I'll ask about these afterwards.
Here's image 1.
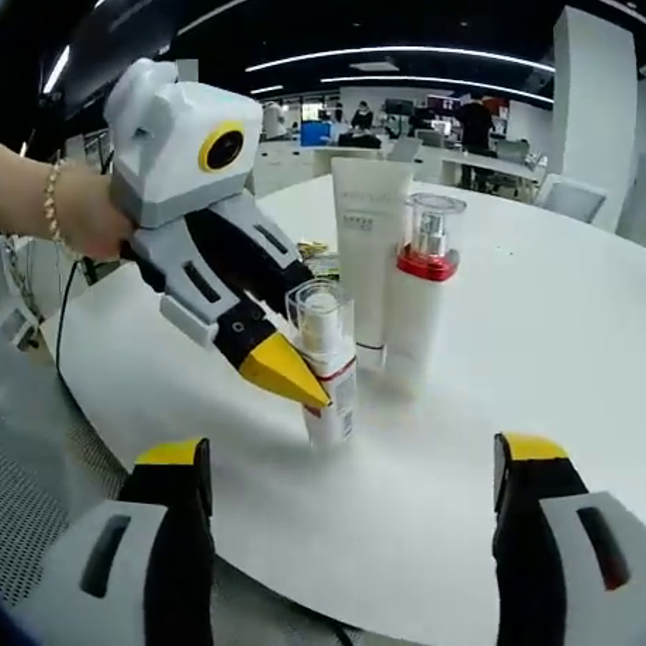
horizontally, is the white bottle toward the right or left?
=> Right
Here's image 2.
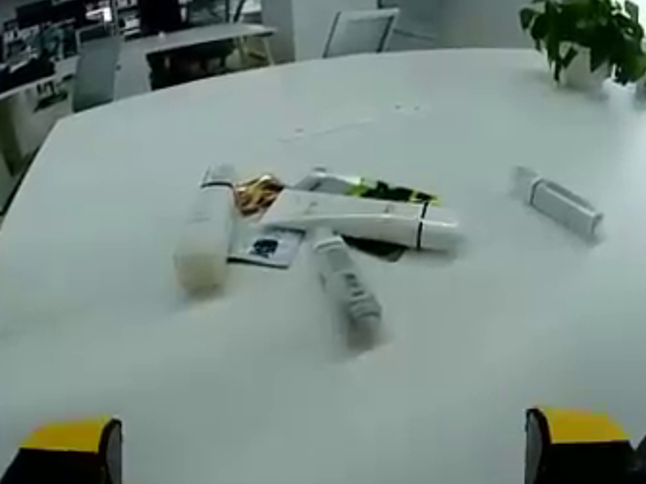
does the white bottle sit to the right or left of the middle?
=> Left
